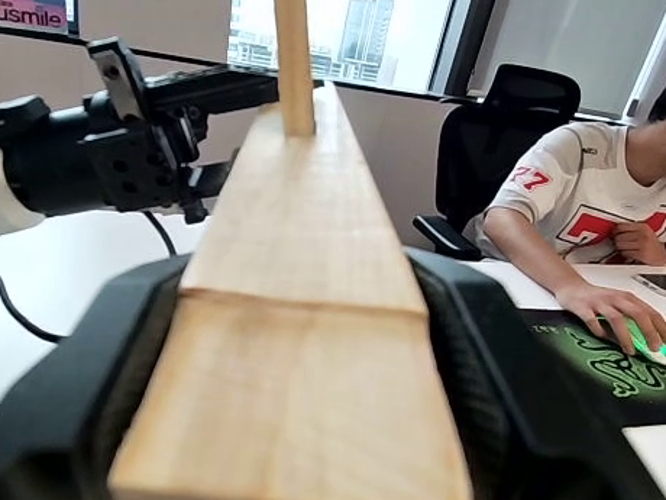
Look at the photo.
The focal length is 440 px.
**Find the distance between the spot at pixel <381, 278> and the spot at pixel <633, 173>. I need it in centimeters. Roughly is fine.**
125 cm

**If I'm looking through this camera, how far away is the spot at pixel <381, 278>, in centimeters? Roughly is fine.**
8 cm

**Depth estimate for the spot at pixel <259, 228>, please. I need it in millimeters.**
98 mm

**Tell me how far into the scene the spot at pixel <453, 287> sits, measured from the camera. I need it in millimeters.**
77 mm

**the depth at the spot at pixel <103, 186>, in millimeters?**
196 mm

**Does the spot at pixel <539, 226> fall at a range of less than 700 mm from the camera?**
nope

